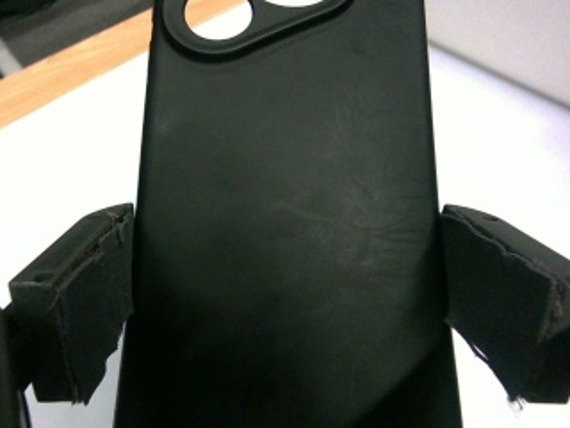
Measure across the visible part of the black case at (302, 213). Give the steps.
Actual size ≈ 6.6 cm
Opposite edges: (137, 212), (436, 214)
Size in pixels = √((436 − 137)² + (214 − 212)²) = 299 px
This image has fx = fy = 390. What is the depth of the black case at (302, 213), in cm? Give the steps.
Depth = focal length × actual size ÷ size in pixels = 390 × 6.6 ÷ 299 = 8.6 cm
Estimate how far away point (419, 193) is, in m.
0.086
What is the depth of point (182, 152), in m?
0.087
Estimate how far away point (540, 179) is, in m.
0.249
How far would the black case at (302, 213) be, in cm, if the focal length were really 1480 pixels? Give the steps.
Depth = focal length × actual size ÷ size in pixels = 1480 × 6.6 ÷ 299 = 32.7 cm
